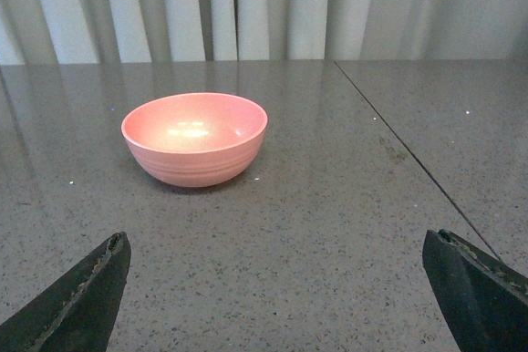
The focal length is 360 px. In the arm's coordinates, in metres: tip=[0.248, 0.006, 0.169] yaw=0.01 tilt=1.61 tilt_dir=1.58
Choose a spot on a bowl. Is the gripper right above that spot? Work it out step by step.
Bowl: pixel (191, 139)
Where the gripper would land: below the picture
Error right in the picture ≈ -0.062 m
Error up in the picture ≈ 0.286 m
Picture right, in the arm's axes = (cos(yaw), sin(yaw)) = (cos(0.01), sin(0.01)) = (1.000, 0.010)
Picture up, in the arm's axes = (-sin(yaw), cos(yaw)) = (-0.010, 1.000)
Move = error right × picture right + error up × picture up = -0.062 × (1.000, 0.010) + 0.286 × (-0.010, 1.000) = (-0.065, 0.285) m
Goal = tip + move = (0.248, 0.006) + (-0.065, 0.285) = (0.183, 0.291) m
Length of the move = √((-0.065)² + 0.285²) = 0.292 m
Lined up (within 0.02 m)? 0.292 ≥ 0.02, so no
